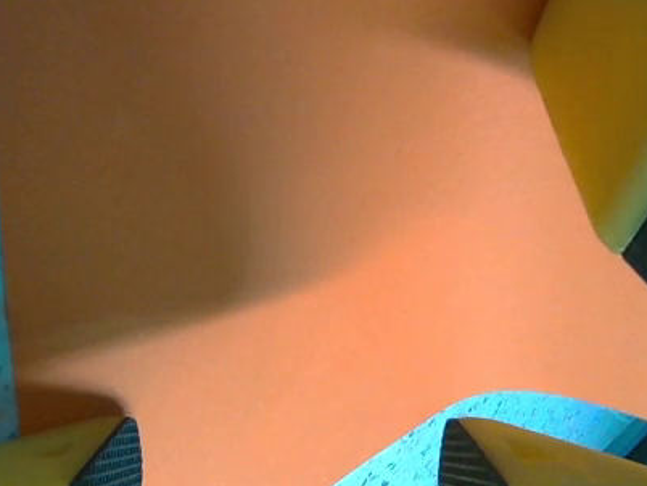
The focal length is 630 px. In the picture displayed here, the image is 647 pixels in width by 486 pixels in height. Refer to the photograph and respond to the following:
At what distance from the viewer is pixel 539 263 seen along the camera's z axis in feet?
0.521

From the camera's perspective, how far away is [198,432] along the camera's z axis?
0.341 feet

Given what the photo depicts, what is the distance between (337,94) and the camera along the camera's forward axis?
0.091 m

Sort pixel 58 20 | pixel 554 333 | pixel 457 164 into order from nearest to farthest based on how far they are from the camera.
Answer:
pixel 58 20, pixel 457 164, pixel 554 333

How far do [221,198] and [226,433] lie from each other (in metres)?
0.046

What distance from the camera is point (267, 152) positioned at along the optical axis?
3.44 inches

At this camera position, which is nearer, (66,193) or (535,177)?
(66,193)

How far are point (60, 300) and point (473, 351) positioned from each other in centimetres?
11.2

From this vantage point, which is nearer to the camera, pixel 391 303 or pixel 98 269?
pixel 98 269

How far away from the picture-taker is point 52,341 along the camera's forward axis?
7.7cm

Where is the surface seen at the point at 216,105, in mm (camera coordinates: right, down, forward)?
(-14, -17, 78)

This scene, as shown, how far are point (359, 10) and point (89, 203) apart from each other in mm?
45

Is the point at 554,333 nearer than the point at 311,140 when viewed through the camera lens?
No

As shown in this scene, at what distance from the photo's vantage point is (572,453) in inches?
3.09

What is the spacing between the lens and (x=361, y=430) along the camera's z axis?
0.143m

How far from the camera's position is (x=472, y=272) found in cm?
14.1

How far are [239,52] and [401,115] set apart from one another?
0.114ft

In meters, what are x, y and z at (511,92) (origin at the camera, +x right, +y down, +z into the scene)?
(0.035, -0.028, 0.118)

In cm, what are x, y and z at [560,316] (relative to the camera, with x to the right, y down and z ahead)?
(6.6, 2.0, 18.1)

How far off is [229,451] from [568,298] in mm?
110

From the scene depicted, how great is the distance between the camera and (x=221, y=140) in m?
0.081

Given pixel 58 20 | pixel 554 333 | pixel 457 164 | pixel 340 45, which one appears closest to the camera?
pixel 58 20
